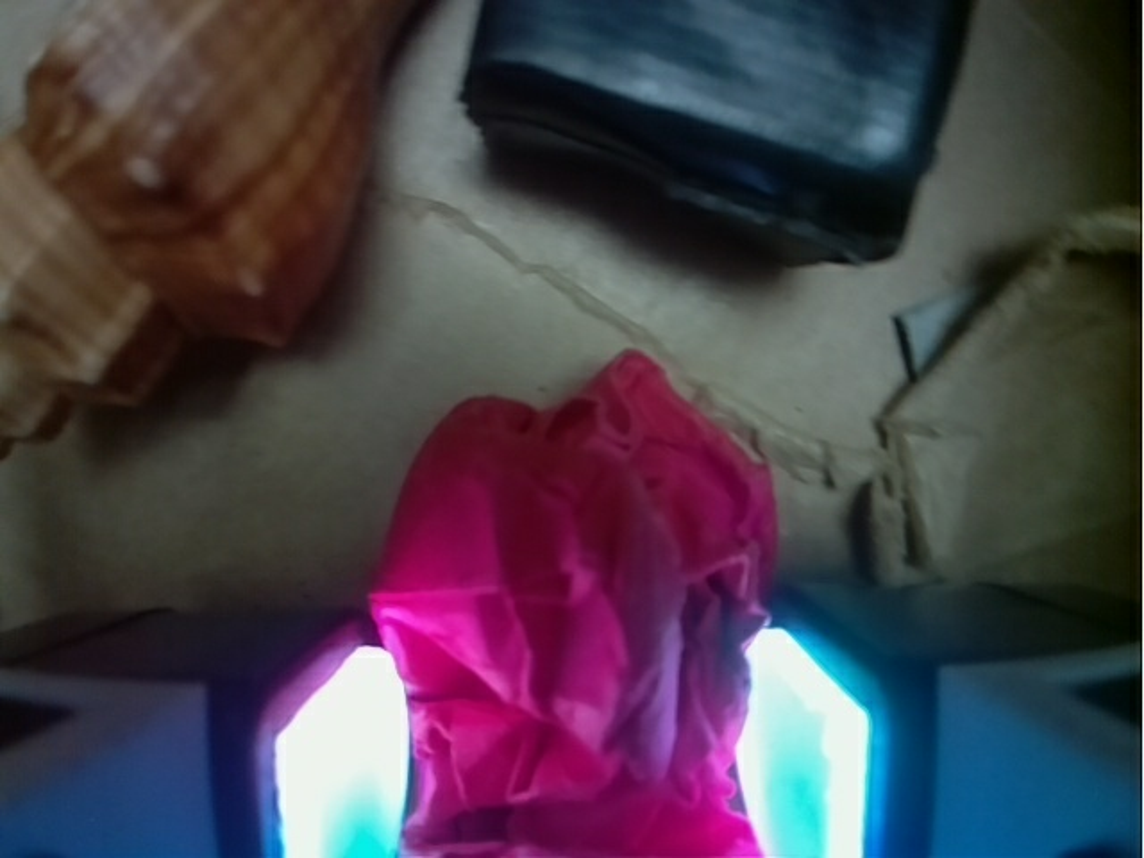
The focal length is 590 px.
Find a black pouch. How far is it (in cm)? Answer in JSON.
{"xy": [715, 88], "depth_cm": 4.6}
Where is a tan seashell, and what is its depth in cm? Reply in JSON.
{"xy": [161, 199], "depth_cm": 3.8}
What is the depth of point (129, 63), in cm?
3.4
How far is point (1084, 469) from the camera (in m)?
0.075
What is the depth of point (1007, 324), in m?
0.067
